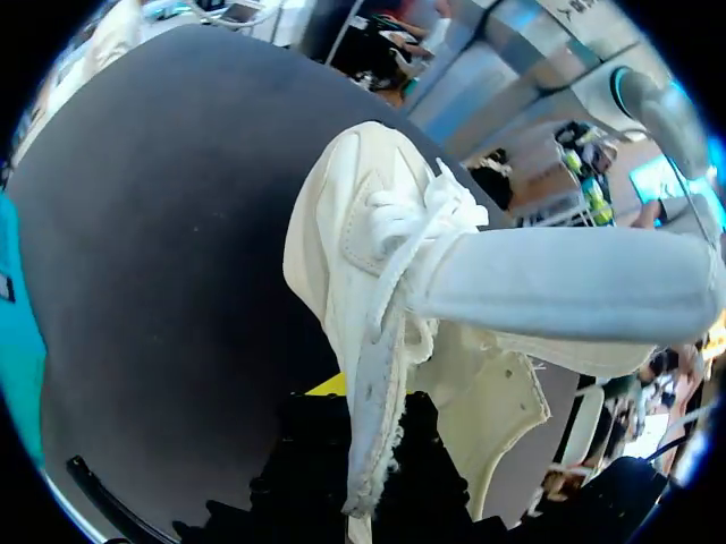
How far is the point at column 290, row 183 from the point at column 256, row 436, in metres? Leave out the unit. 0.270
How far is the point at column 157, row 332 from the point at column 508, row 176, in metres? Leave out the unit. 2.266
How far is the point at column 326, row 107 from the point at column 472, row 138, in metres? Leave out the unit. 0.503
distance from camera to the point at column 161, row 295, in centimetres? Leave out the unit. 17.2
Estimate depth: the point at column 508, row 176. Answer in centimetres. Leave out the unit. 163.3
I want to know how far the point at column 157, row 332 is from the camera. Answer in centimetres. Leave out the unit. 16.3
